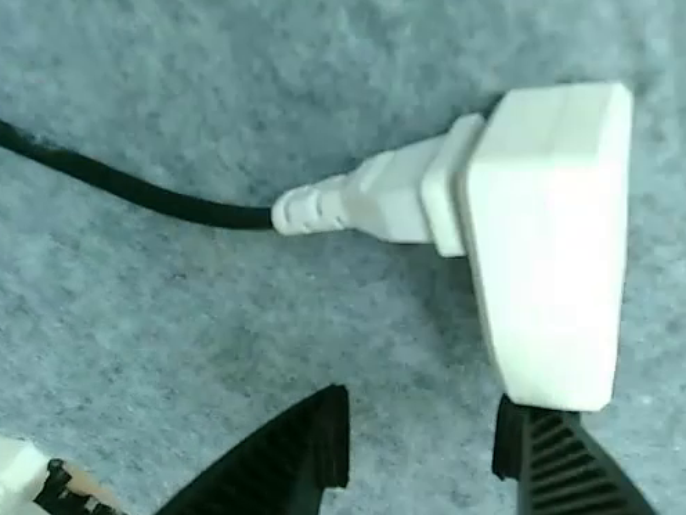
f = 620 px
Prompt: So how far away from us is the point at 177,453 in this picture, in mm? Roughly is fine. Just the number.
Response: 201

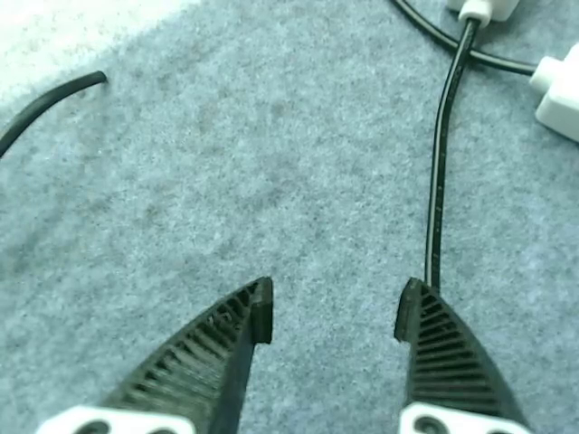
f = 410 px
Prompt: So how far away from us is the point at 371,68 in this picture, in mm? Roughly is fine. Just the number.
Response: 170

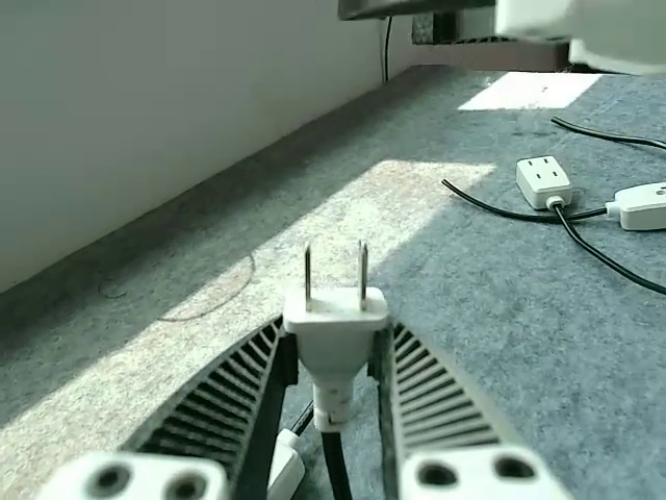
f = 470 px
Prompt: So how far away from us is the point at 219,56 in this picture, in mm? Roughly is fine. Just the number.
Response: 501

